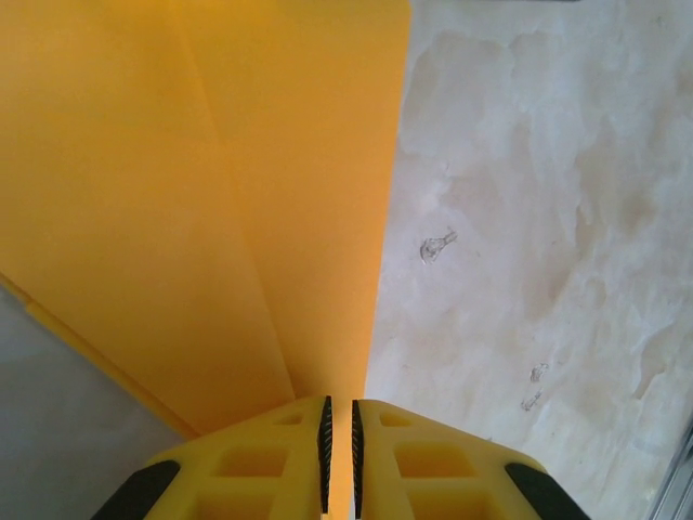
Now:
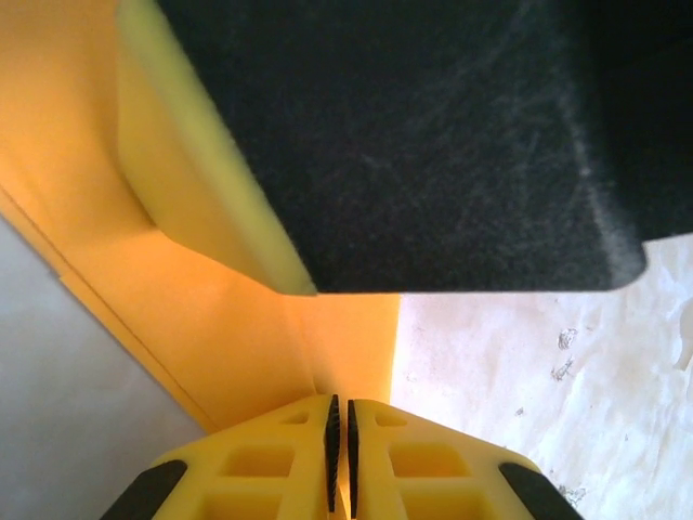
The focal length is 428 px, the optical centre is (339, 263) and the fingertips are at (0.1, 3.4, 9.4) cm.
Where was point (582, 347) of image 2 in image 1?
[551, 380]
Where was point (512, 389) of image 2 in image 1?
[484, 419]
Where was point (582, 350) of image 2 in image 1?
[551, 383]
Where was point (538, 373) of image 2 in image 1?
[509, 405]
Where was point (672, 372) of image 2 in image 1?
[629, 401]
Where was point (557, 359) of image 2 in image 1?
[527, 391]
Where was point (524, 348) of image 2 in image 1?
[499, 382]
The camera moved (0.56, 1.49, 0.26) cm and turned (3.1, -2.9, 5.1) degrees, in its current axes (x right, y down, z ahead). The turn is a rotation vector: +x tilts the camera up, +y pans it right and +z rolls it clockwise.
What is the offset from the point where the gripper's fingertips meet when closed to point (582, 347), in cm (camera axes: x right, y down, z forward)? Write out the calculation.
In image 1: (551, 380)
Lens distortion: small
Without the rotation = (551, 380) rotated by (-3.1, 2.9, -5.1) degrees = (593, 388)
Disparity in y = 388 - 347 = 41 px
Pixels from centre = 388 - 263 = 125 px
Depth = (focal length · move down - pixels from centre · move ahead) / disparity = (428 · 1.49 - 125 · 0.26) / 41 = (637.72 - 32.5) / 41 = 605.22 / 41 = 14.8 cm
Right of the camera = (x - centre x) · depth / focal length = (582 - 339) · 14.8 / 428 = 8.4 cm
Down from the camera = (y - centre y) · depth / focal length = (347 - 263) · 14.8 / 428 = 2.9 cm
Offset = (right, down, depth) - fingertips = (8.4, 2.9, 14.8) - (0.1, 3.4, 9.4) = (8.3, -0.5, 5.4) cm
If I closed now, would that point be between the fingertips? no
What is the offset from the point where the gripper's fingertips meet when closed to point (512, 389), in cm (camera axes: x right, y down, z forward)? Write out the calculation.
In image 1: (484, 419)
Lens distortion: small
Without the rotation = (484, 419) rotated by (-3.1, 2.9, -5.1) degrees = (527, 434)
Disparity in y = 434 - 389 = 45 px
Pixels from centre = 434 - 263 = 171 px
Depth = (focal length · move down - pixels from centre · move ahead) / disparity = (428 · 1.49 - 171 · 0.26) / 45 = (637.72 - 44.46) / 45 = 593.26 / 45 = 13.2 cm
Right of the camera = (x - centre x) · depth / focal length = (512 - 339) · 13.2 / 428 = 5.3 cm
Down from the camera = (y - centre y) · depth / focal length = (389 - 263) · 13.2 / 428 = 3.9 cm
Offset = (right, down, depth) - fingertips = (5.3, 3.9, 13.2) - (0.1, 3.4, 9.4) = (5.2, 0.5, 3.8) cm
If I closed now, would that point be between the fingertips? no
